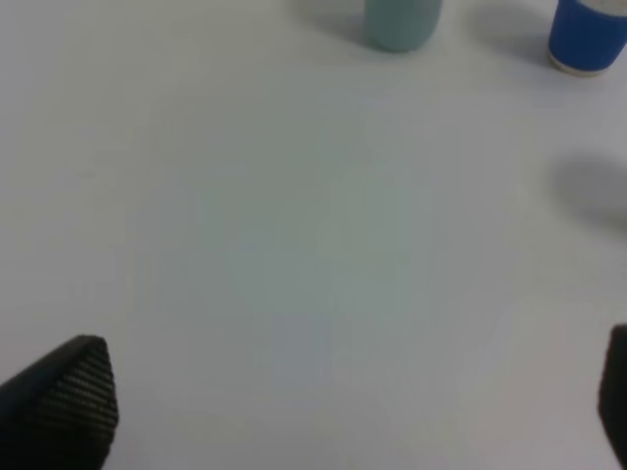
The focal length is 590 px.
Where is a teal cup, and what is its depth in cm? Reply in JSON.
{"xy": [399, 24], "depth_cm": 44.1}
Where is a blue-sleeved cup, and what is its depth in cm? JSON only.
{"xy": [589, 33], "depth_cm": 41.0}
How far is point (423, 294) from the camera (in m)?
0.333
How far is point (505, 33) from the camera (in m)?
0.490
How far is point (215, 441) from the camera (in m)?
0.280
